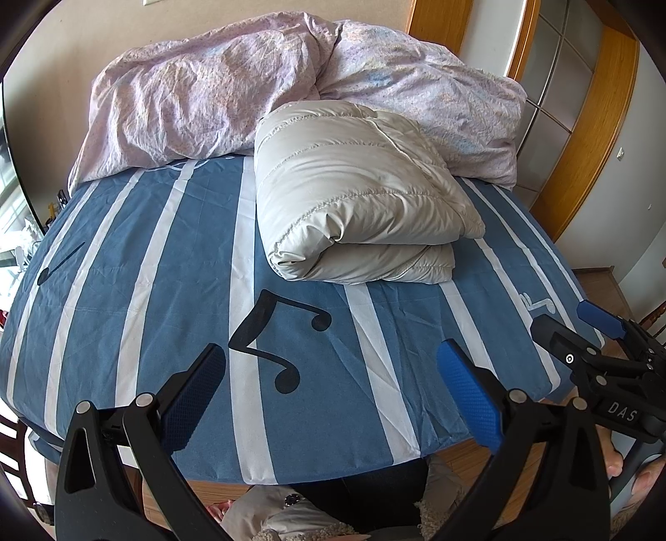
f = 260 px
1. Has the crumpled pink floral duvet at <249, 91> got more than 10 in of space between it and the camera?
yes
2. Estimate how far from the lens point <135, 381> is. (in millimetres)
183
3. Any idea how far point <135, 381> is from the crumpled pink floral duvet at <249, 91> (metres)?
0.500
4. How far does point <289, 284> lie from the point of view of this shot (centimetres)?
29.4
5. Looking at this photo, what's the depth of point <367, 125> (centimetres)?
32.4
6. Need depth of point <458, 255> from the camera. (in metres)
0.376
